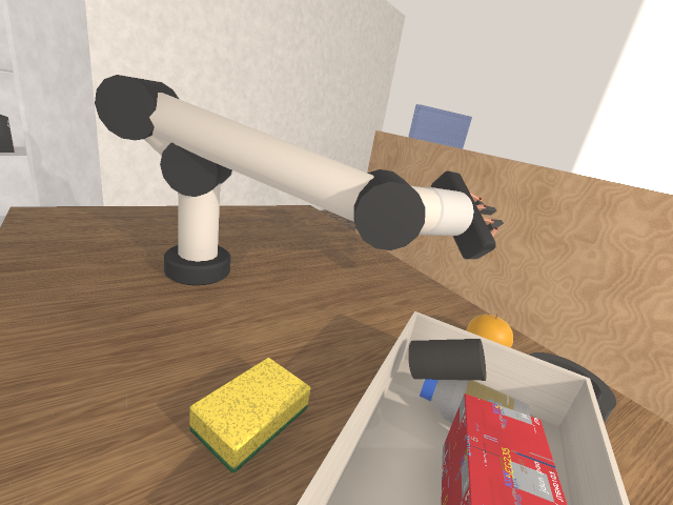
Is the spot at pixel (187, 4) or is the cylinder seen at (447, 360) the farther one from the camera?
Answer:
the spot at pixel (187, 4)
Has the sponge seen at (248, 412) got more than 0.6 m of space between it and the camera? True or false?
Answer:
false
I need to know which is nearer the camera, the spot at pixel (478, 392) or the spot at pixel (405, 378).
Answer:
the spot at pixel (478, 392)
